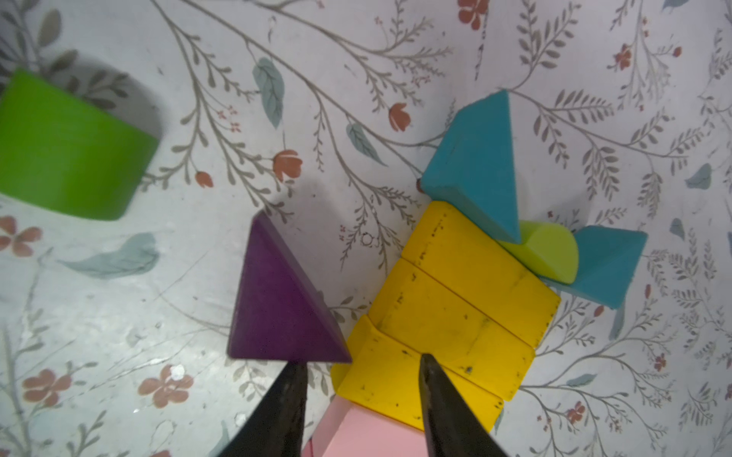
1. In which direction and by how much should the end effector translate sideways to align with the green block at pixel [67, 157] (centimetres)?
Left 8.4 centimetres
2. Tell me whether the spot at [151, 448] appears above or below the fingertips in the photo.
Below
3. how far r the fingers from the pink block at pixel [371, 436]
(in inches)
1.6 inches
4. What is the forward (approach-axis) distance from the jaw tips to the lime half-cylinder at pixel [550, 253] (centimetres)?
3.2 centimetres
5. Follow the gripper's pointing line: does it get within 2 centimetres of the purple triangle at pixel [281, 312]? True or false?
False
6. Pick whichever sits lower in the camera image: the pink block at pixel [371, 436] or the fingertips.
The pink block at pixel [371, 436]
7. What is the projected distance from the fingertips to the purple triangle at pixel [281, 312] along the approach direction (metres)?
0.006 metres
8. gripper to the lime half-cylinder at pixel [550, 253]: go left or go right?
Right
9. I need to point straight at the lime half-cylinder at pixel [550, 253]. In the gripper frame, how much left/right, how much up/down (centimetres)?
Right 8.0 centimetres, then up 2.7 centimetres
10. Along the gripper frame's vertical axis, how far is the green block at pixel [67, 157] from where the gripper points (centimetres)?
Up 7.1 centimetres
